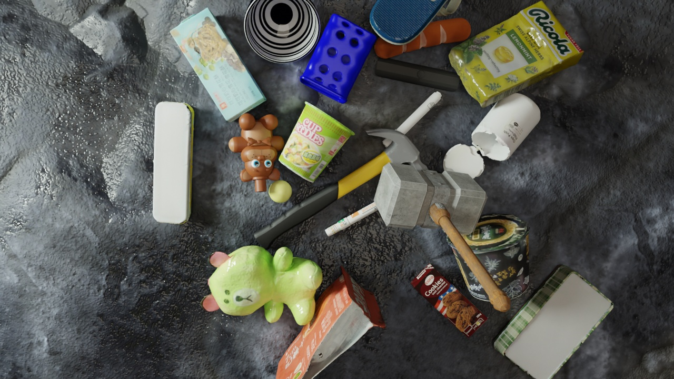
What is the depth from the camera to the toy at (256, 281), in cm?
83.7
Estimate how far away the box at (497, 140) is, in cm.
83.5
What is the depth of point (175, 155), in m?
0.812
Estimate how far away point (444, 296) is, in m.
0.871
